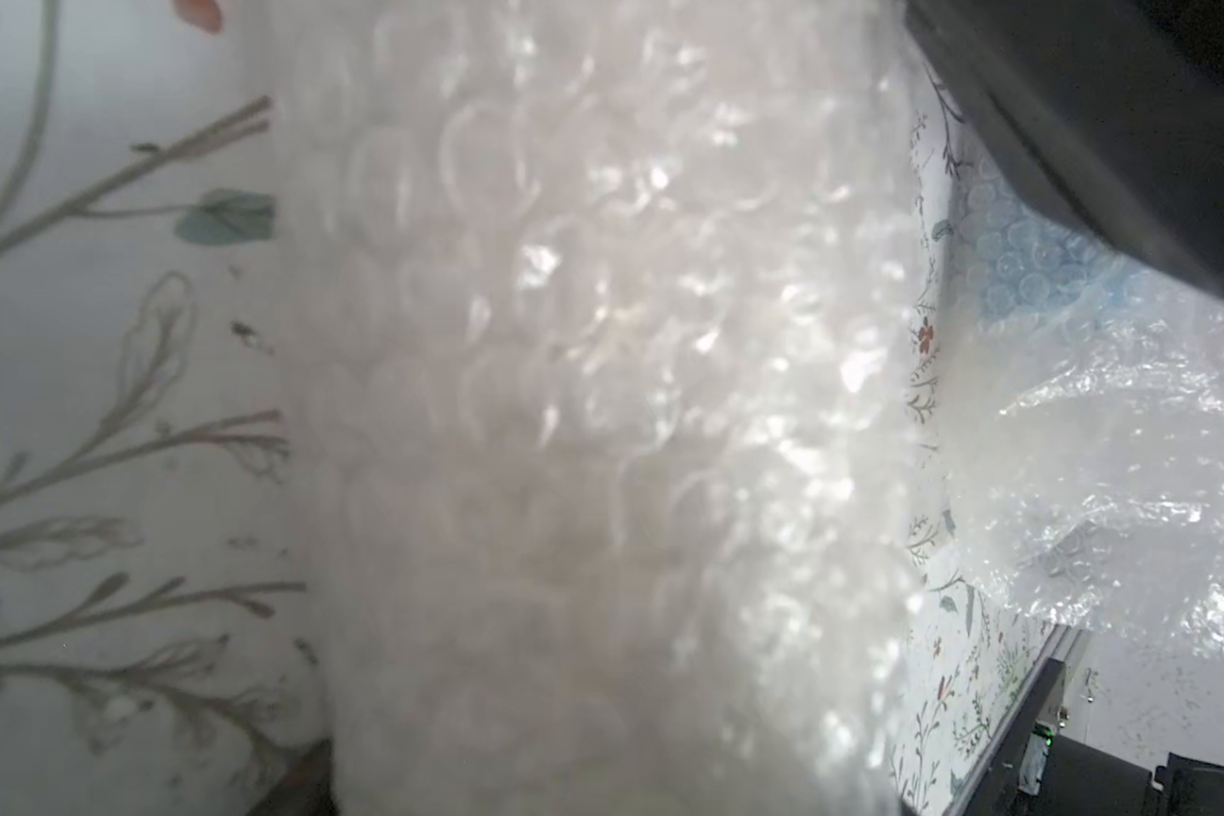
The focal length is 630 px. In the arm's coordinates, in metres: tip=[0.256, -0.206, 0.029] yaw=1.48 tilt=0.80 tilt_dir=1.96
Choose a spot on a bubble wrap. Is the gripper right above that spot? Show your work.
Bubble wrap: pixel (1087, 391)
Going straight down, the gripper lands at: (501, 696)
Error right in the image ≈ 0.210 m
Error up in the image ≈ 0.040 m
Image right, in the arm's axes = (cos(yaw), sin(yaw)) = (cos(1.48), sin(1.48)) = (0.091, 0.996)
Image up, in the arm's axes = (-sin(yaw), cos(yaw)) = (-0.996, 0.091)
Move = error right × image right + error up × image up = 0.210 × (0.091, 0.996) + 0.040 × (-0.996, 0.091) = (-0.021, 0.213) m
Goal = tip + move = (0.256, -0.206) + (-0.021, 0.213) = (0.235, 0.007) m
Distance to move = √((-0.021)² + 0.213²) = 0.214 m
Lined up (within 0.02 m)? 0.214 ≥ 0.02, so no
